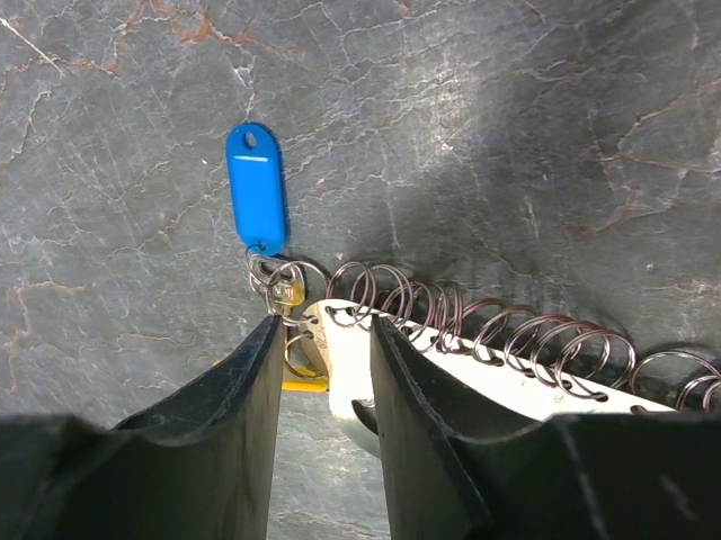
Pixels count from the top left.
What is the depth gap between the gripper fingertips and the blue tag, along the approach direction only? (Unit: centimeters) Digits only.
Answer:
5.6
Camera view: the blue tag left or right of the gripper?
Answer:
left
